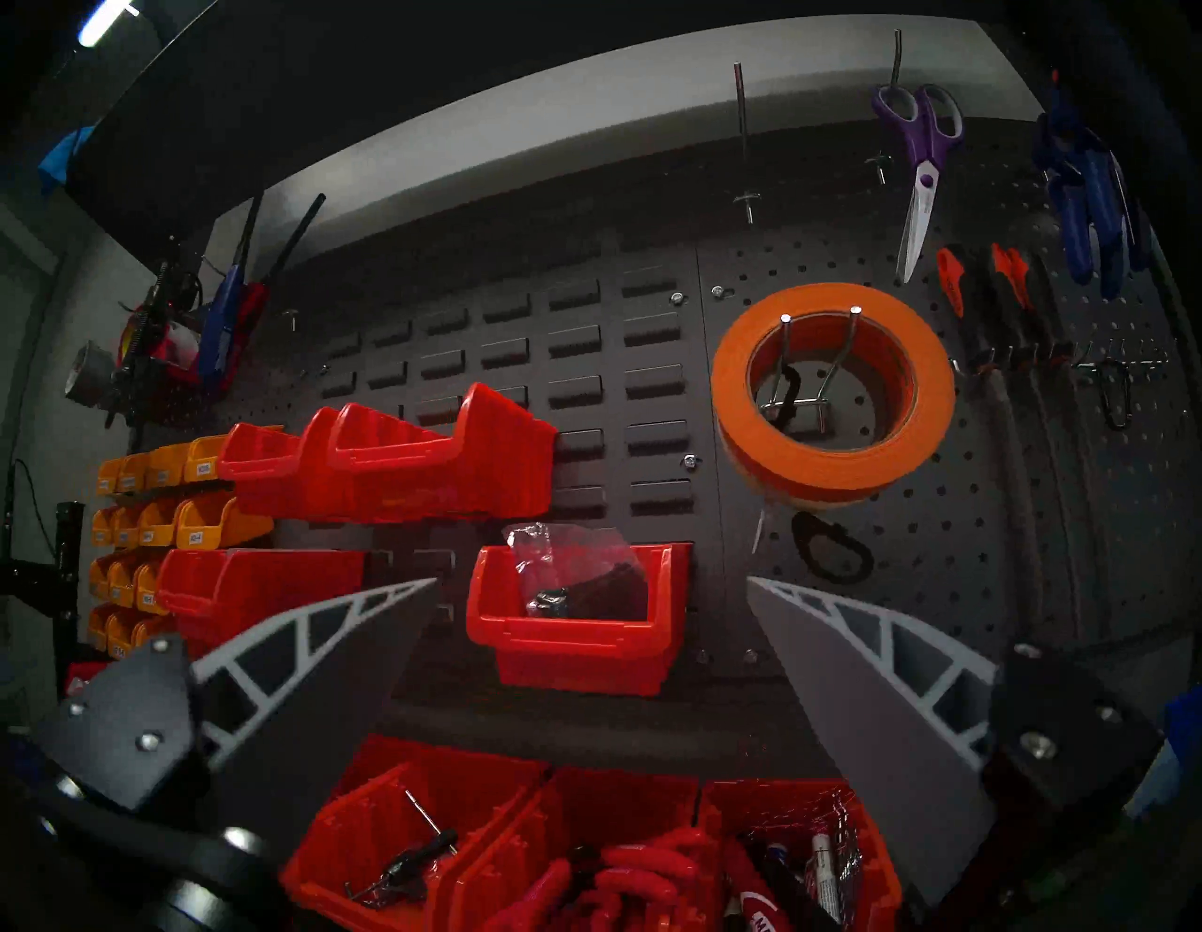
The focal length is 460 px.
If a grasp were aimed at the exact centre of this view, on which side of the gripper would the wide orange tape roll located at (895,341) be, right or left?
right
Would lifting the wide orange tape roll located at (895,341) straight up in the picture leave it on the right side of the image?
yes
